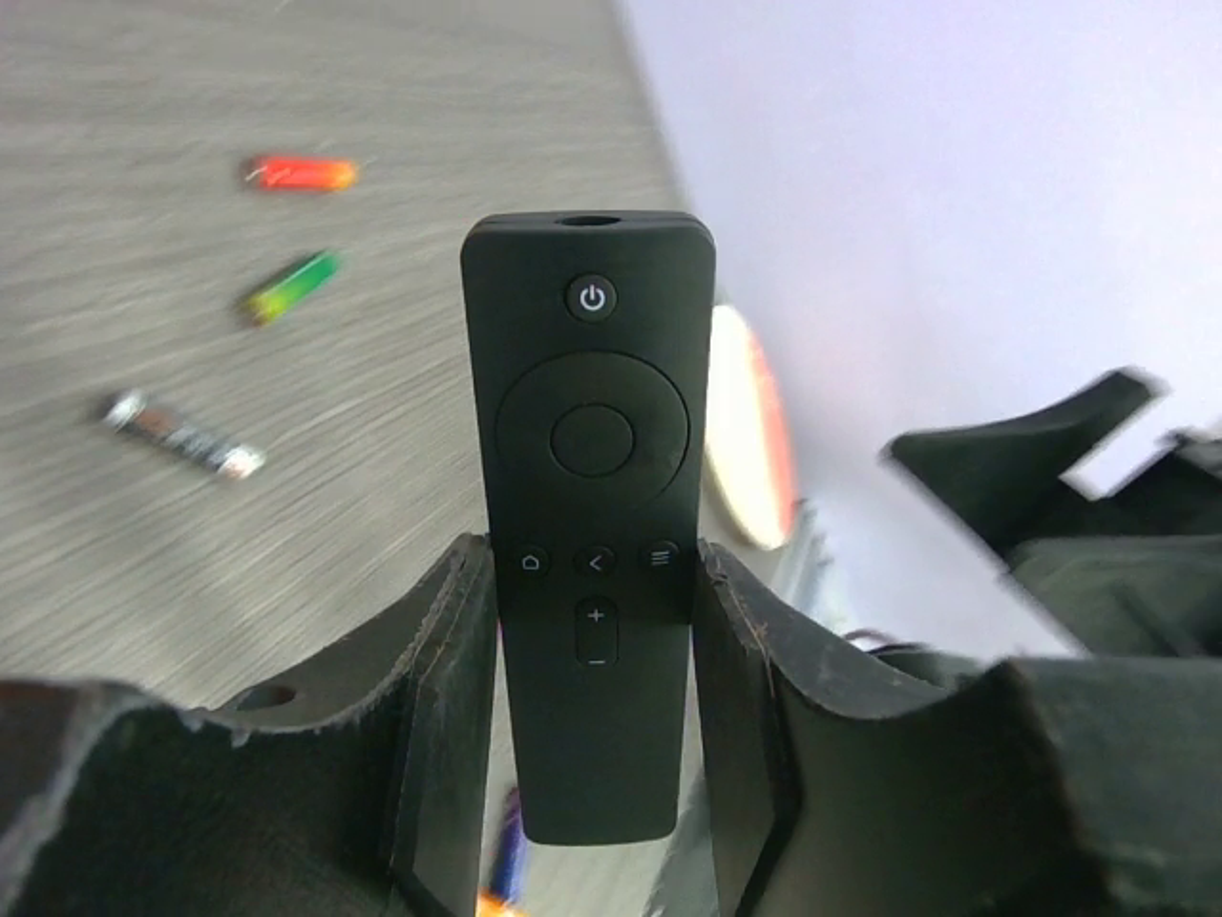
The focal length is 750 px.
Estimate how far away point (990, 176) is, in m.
0.620
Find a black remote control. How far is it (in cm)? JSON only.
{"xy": [587, 304], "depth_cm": 11.2}
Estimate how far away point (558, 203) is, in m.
0.456
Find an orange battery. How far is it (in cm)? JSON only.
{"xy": [277, 172], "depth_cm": 25.8}
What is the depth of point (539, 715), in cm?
15.6
